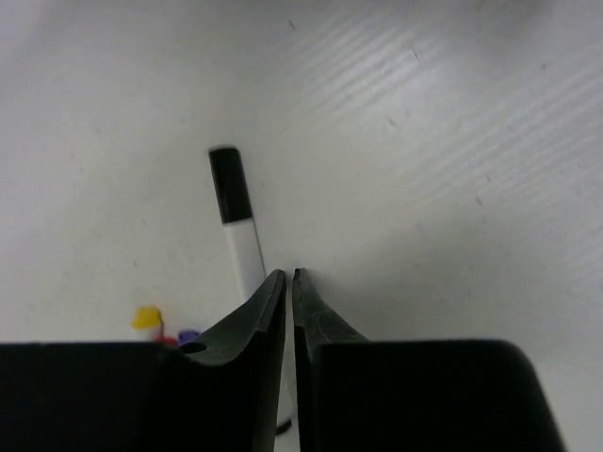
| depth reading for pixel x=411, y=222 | 14 cm |
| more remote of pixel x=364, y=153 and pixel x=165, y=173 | Pixel x=165, y=173 |
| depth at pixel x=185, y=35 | 15 cm |
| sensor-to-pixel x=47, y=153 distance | 18 cm |
